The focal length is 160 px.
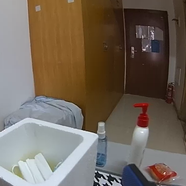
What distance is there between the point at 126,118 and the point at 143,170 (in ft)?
7.240

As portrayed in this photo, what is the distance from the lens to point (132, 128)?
2.267 metres

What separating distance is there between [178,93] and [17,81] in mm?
2785

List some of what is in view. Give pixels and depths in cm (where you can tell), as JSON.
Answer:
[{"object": "small blue spray bottle", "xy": [101, 146]}, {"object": "red snack packet", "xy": [162, 172], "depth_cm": 37.4}]

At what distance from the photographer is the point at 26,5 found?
143.0 centimetres

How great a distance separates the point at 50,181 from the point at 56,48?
145.1 centimetres

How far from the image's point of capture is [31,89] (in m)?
1.653

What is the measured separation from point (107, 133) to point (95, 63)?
936 millimetres

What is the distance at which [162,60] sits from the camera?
347.9cm

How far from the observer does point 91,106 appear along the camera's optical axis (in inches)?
68.13

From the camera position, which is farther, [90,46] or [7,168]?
[90,46]

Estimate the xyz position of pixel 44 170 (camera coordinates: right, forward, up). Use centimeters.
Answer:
(-9.3, 29.1, -15.5)

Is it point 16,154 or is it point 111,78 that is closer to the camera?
point 16,154

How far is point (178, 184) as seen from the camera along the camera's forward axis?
0.349m

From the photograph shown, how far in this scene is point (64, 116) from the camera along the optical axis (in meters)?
1.332

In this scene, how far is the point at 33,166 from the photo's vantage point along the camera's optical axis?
11.92 inches

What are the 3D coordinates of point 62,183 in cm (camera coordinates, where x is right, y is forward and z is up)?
(-3.4, 17.9, -11.3)

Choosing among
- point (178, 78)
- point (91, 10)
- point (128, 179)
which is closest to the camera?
point (128, 179)
